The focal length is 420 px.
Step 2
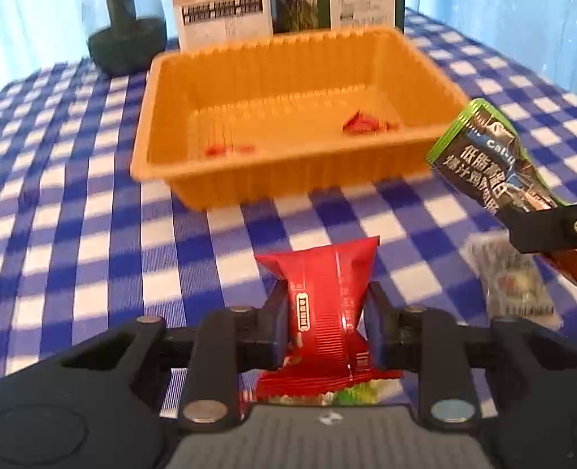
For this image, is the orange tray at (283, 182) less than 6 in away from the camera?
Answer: no
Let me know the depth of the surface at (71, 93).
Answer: 21.1 in, roughly.
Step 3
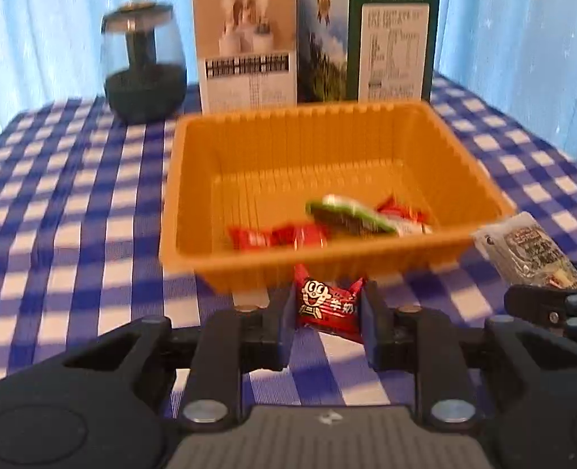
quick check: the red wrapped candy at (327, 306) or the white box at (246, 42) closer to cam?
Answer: The red wrapped candy is in front.
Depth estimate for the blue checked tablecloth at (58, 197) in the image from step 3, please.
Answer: Depth: 16.9 in.
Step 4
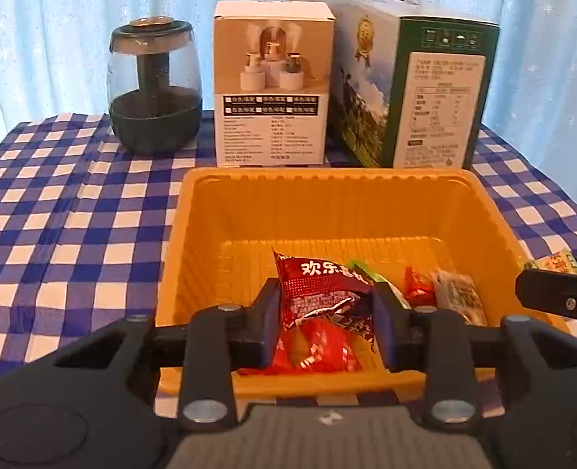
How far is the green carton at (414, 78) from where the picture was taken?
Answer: It's 15.1 in away.
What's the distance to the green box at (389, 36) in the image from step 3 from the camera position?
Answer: 17.8 in.
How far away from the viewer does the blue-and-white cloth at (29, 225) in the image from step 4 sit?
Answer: 15.7 in from the camera.
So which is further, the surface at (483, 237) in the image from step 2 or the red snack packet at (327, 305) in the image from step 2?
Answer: The surface at (483, 237) in the image from step 2, I'd say.
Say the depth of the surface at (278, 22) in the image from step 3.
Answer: Maybe 19.2 in.
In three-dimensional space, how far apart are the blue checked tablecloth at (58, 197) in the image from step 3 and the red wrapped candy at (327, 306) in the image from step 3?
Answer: Close to 16.0 in.
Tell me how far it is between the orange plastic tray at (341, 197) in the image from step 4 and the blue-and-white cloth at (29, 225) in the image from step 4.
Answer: Roughly 13.0 in in a straight line.
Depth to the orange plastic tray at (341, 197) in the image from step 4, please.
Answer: The orange plastic tray at (341, 197) in the image from step 4 sits about 14.9 in away.
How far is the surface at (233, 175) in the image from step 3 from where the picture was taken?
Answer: It's 17.7 in away.
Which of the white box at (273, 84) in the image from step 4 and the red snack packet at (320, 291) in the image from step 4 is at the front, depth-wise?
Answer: the red snack packet
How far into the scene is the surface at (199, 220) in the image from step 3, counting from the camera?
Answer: Estimated at 14.3 in.
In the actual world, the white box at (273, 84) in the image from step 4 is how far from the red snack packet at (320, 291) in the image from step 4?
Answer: 13.9 in or so.
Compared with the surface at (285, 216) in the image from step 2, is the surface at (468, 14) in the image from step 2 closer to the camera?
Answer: no
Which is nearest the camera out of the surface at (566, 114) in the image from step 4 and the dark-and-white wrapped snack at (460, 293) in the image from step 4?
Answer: That's the dark-and-white wrapped snack at (460, 293) in the image from step 4.
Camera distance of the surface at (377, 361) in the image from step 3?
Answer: Roughly 3.8 in from the viewpoint.
